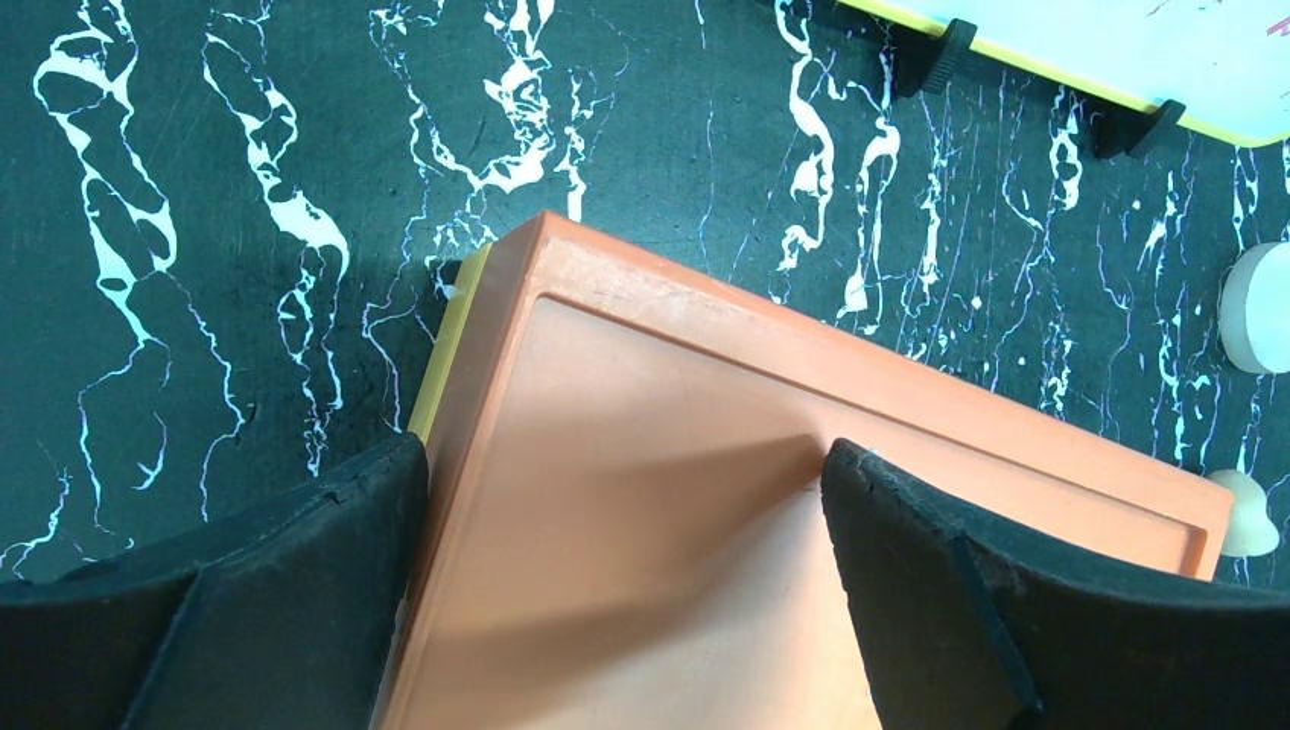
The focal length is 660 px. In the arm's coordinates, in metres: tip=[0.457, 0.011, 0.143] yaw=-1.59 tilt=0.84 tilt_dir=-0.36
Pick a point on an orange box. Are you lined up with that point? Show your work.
Orange box: at (642, 402)
Going straight down, the gripper lands at: (622, 449)
Gap right in the image ≈ 0.000 m
Gap up in the image ≈ 0.013 m
Image right, in the arm's axes = (cos(yaw), sin(yaw)) = (cos(-1.59), sin(-1.59)) = (-0.019, -1.000)
Image up, in the arm's axes = (-sin(yaw), cos(yaw)) = (1.000, -0.019)
Move = gap right * image right + gap up * image up = 0.000 * (-0.019, -1.000) + 0.013 * (1.000, -0.019) = (0.013, 0.000) m
Goal = tip + move = (0.457, 0.011) + (0.013, 0.000) = (0.470, 0.011) m
Distance to move = sqrt(0.013^2 + 0.000^2) = 0.013 m
Lined up (within 0.02 m)? 0.013 < 0.02, so yes
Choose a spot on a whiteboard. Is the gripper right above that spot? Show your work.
Whiteboard: at (1140, 52)
Going straight down, the gripper lands at: (622, 449)
Gap right in the image ≈ 0.294 m
Gap up in the image ≈ 0.156 m
Image right, in the arm's axes = (cos(yaw), sin(yaw)) = (cos(-1.59), sin(-1.59)) = (-0.019, -1.000)
Image up, in the arm's axes = (-sin(yaw), cos(yaw)) = (1.000, -0.019)
Move = gap right * image right + gap up * image up = 0.294 * (-0.019, -1.000) + 0.156 * (1.000, -0.019) = (0.150, -0.297) m
Goal = tip + move = (0.457, 0.011) + (0.150, -0.297) = (0.607, -0.286) m
Distance to move = sqrt(0.150^2 + (-0.297)^2) = 0.333 m
Lined up (within 0.02 m)? 0.333 >= 0.02, so no
